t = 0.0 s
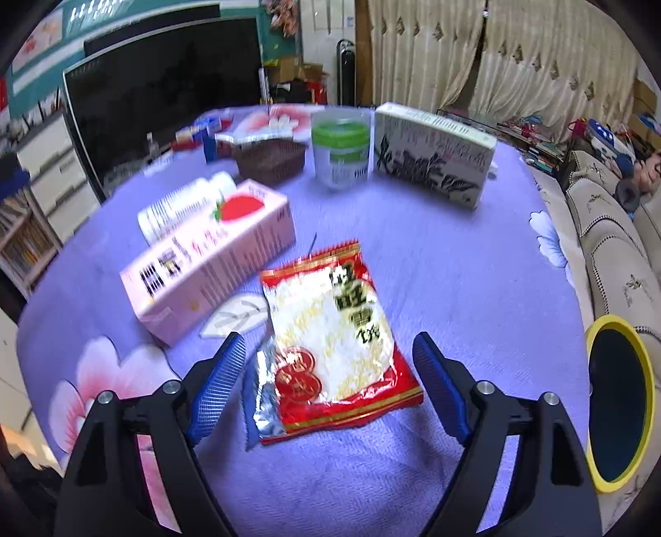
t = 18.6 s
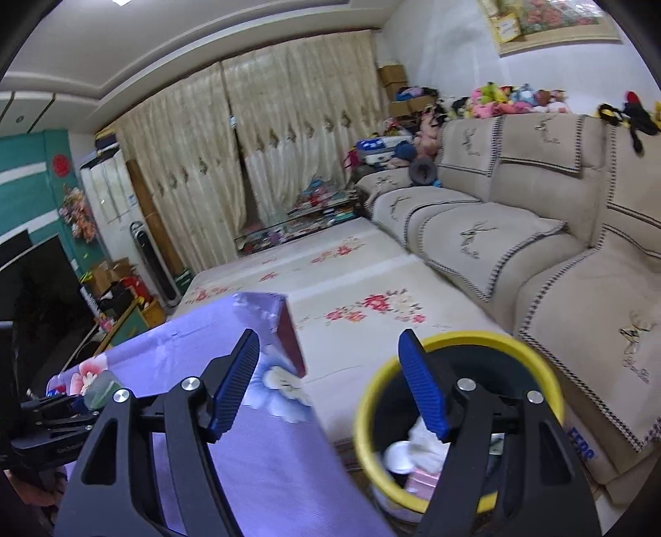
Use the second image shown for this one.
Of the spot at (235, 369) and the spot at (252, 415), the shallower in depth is the spot at (235, 369).
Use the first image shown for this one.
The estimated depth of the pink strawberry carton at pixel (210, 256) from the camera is 0.134 m.
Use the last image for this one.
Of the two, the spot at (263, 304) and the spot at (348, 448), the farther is the spot at (348, 448).
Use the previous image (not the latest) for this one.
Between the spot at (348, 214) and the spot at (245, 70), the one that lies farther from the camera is the spot at (245, 70).
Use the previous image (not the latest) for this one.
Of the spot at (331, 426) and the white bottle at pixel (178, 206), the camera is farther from the white bottle at pixel (178, 206).
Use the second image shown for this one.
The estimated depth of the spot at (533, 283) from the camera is 0.603 m.
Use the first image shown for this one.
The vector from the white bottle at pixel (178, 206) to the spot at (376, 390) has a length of 0.179 m.
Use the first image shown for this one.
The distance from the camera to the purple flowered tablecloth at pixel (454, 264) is 0.172 m.
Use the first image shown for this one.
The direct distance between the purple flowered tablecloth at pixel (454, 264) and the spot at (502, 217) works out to 0.102 m.
